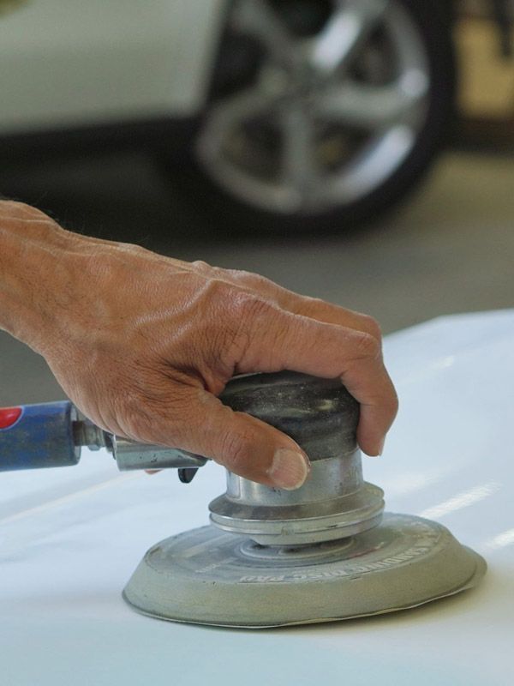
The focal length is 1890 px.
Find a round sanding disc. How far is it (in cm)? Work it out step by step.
Position in the image: (301, 575)
Endpoints: (126, 588), (483, 562)
Span in pixels = sqrt((483 - 126)^2 + (588 - 562)^2) = 358 px
Real span: about 15.0 cm
Distance = focal length * real span / span in pixels = 1890 * 15.0 / 358 = 79.2 cm
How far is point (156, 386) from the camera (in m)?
0.784
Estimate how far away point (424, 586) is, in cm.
77.9
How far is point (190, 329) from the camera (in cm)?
78.5
